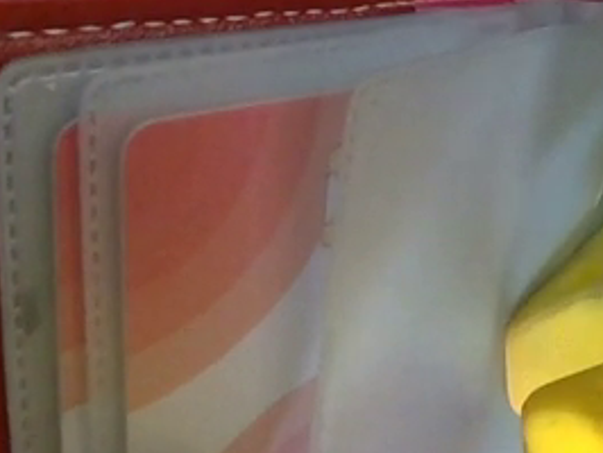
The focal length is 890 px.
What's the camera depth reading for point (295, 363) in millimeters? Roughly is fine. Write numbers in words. one hundred three millimetres
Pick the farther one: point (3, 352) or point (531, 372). point (531, 372)
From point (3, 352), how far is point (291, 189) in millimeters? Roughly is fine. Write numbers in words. thirty-two millimetres
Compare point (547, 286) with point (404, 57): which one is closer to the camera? point (404, 57)
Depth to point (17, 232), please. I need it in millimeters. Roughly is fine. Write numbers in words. seventy-five millimetres
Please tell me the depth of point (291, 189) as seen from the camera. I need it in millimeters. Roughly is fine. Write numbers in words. ninety-two millimetres
